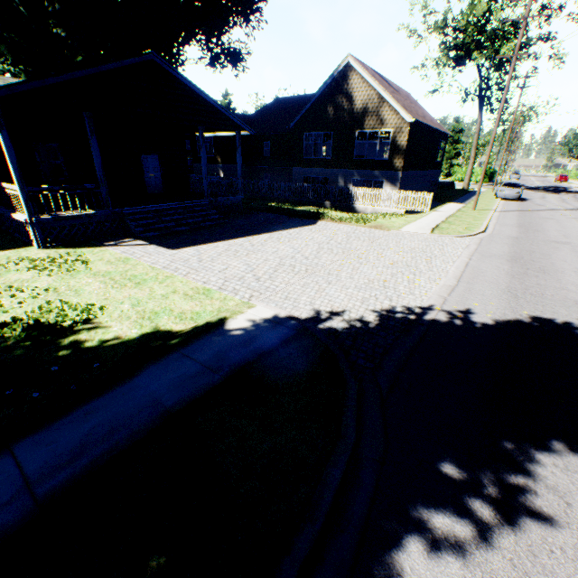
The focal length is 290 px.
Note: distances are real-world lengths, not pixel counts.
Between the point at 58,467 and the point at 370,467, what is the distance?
130 inches

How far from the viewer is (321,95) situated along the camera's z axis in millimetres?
23812

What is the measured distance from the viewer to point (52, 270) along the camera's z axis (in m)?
8.29

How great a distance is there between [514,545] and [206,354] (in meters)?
4.21

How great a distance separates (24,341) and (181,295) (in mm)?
2948

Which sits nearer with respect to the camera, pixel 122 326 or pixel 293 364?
pixel 293 364

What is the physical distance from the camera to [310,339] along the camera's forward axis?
5.27 m

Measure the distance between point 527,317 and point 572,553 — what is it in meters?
5.07

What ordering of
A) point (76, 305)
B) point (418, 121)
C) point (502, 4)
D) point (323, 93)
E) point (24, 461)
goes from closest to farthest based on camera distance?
point (24, 461), point (76, 305), point (418, 121), point (323, 93), point (502, 4)

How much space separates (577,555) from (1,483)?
5.36 meters

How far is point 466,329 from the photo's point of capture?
587 cm

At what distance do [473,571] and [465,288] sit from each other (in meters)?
6.71

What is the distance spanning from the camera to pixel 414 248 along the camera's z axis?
11.1m

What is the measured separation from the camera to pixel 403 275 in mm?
8492

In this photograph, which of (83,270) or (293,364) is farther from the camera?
(83,270)

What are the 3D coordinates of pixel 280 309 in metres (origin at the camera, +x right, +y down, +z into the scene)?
(-0.19, 0.44, 6.30)

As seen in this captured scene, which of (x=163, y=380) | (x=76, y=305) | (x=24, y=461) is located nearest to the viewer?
(x=24, y=461)

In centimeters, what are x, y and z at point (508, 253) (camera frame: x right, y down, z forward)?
(836, -136, 1103)

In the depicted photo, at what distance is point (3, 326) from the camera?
554 cm

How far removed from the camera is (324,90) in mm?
23516

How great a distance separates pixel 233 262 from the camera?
9.41 meters

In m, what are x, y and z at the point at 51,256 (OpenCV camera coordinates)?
(-7.91, -1.10, 9.64)

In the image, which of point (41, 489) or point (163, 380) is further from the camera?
point (163, 380)
